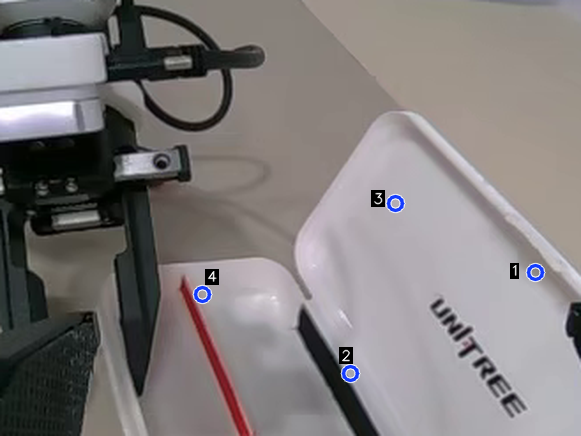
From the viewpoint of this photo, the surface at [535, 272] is 9.2 in away.
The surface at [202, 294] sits 12.6 in from the camera.
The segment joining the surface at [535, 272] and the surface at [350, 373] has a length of 3.6 in.
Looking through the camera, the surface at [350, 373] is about 11.3 in away.
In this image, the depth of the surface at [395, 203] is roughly 11.1 in.
